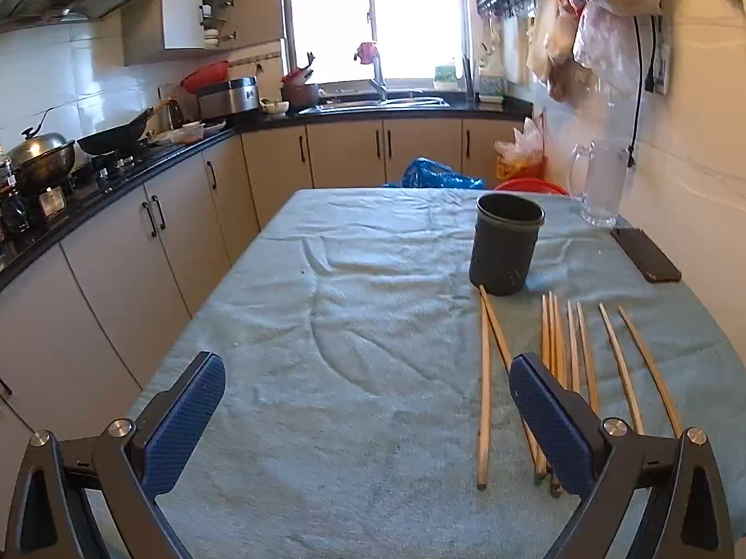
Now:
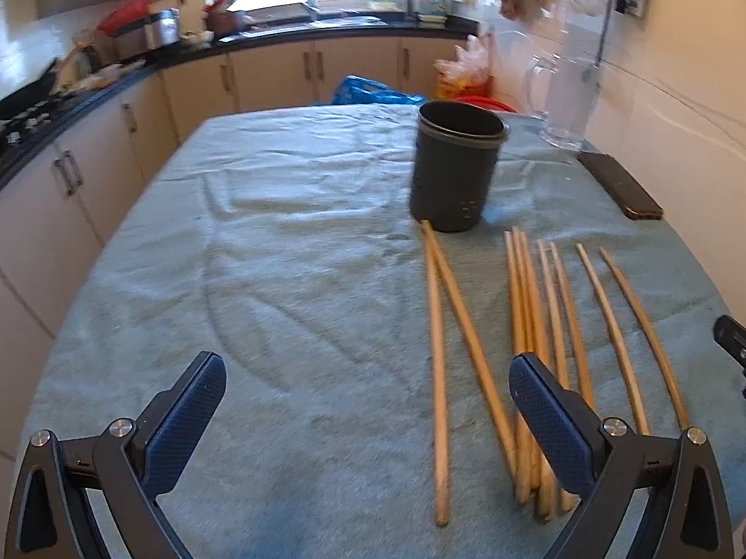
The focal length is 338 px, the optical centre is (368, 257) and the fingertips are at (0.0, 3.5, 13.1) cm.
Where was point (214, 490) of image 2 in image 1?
[315, 458]
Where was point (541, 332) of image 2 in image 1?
[563, 366]
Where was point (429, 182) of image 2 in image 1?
[485, 258]
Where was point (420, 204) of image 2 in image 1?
[478, 274]
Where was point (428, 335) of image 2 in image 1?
[479, 364]
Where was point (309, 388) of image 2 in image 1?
[393, 393]
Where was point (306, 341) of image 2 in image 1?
[392, 363]
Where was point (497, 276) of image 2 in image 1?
[533, 326]
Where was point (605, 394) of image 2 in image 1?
[611, 411]
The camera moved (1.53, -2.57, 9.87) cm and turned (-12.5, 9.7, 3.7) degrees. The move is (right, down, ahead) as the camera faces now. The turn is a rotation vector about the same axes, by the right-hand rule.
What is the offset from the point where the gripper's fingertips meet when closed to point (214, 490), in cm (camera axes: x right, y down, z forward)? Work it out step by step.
Match in image 1: (315, 458)
Lens distortion: too large to triangulate
Estimated depth ≈ 14.2 cm
Right of the camera ≈ -8.7 cm
Down from the camera ≈ 13.2 cm
From the fingertips = (right, down, depth) − fingertips = (-8.7, 13.2, 14.2) − (0.0, 3.5, 13.1) = (-8.7, 9.7, 1.1) cm
If I closed now, would that point be between the fingertips? no
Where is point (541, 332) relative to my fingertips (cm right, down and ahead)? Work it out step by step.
Match in image 1: (563, 366)
Lens distortion: too large to triangulate
Estimated depth ≈ 21.6 cm
Right of the camera ≈ 12.5 cm
Down from the camera ≈ 5.4 cm
From the fingertips = (right, down, depth) − fingertips = (12.5, 5.4, 21.6) − (0.0, 3.5, 13.1) = (12.5, 1.9, 8.5) cm
If I closed now, would that point be between the fingertips? no
